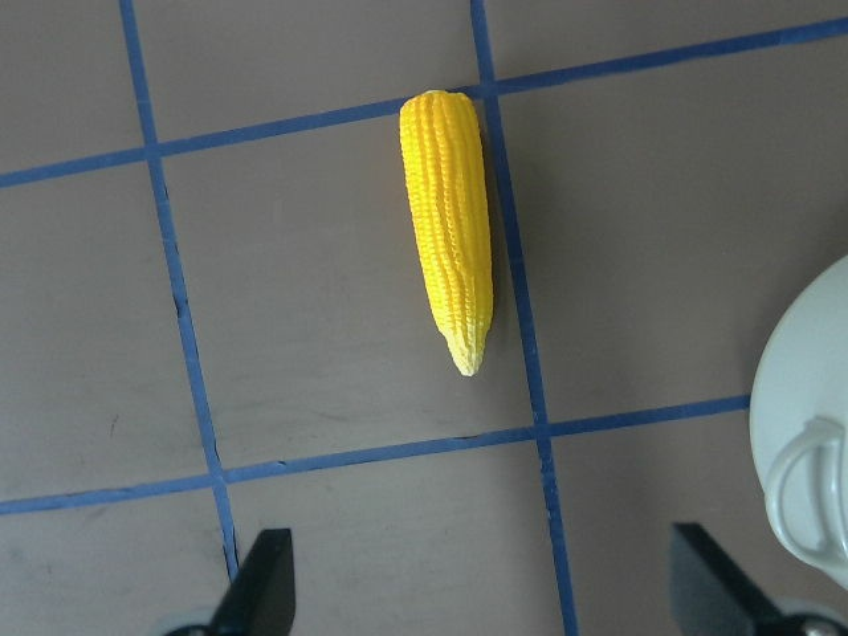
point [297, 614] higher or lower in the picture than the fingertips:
lower
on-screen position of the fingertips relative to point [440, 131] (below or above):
below
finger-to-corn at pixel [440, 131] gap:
28 centimetres
